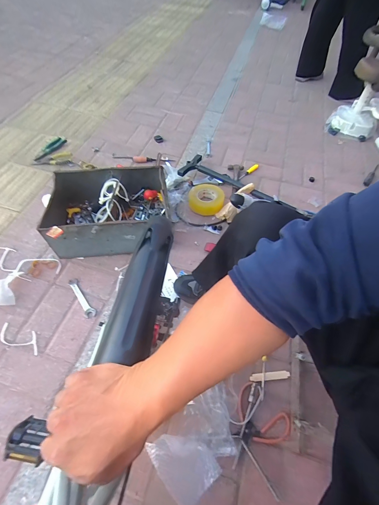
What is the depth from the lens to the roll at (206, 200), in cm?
105.7
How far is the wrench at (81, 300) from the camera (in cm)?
81.7
